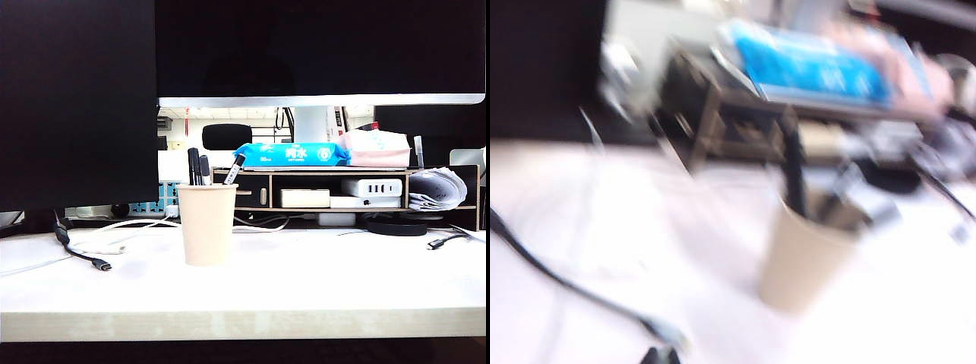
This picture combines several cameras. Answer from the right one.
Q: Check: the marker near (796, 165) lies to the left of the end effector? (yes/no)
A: no
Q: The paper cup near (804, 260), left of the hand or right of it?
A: I'm going with right.
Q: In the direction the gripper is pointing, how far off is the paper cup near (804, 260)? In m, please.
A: Approx. 0.173 meters.
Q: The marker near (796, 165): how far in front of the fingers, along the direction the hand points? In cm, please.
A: 21.9 centimeters or so.
